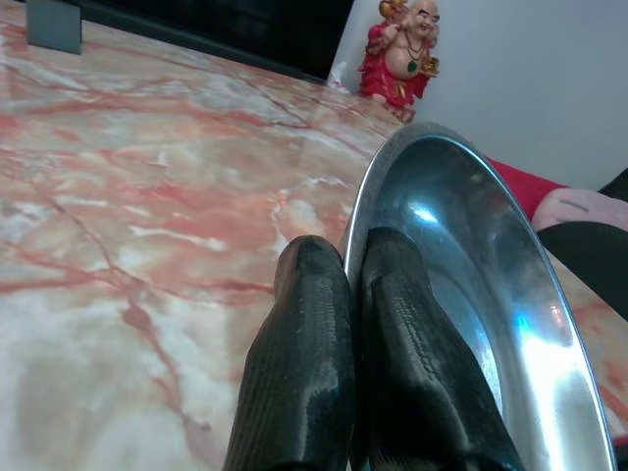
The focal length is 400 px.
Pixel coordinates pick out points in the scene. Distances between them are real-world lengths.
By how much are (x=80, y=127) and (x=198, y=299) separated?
26.0cm

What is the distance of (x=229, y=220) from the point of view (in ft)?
1.157

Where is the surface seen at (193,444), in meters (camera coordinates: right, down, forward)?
(-0.060, 0.101, 0.192)

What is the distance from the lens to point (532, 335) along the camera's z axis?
204 mm

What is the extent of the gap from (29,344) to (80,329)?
0.024 m

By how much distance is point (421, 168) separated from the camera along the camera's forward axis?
6.29 inches

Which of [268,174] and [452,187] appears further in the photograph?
[268,174]

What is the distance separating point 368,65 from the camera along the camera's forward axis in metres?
1.478

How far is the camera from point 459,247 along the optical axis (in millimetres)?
197

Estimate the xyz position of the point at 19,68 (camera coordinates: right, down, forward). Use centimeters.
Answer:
(-35.5, -19.8, 47.4)

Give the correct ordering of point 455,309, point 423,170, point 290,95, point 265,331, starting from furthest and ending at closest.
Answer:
point 290,95
point 455,309
point 423,170
point 265,331

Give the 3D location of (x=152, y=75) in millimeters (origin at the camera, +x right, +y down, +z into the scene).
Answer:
(-253, -245, 608)

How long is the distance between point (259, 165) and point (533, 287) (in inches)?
13.01

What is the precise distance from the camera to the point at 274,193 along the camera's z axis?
0.418 metres

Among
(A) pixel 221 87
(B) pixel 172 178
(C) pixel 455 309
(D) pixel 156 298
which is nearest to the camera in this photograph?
(C) pixel 455 309

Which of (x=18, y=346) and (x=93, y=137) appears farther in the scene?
(x=93, y=137)

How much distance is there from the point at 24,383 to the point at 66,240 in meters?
0.110

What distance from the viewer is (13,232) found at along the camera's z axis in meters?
0.262

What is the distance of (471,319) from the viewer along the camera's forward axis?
193mm

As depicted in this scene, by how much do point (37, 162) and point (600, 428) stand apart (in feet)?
1.377

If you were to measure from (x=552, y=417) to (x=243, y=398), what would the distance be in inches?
7.36

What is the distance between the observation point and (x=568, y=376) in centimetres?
19.6

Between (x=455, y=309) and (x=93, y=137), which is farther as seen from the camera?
(x=93, y=137)
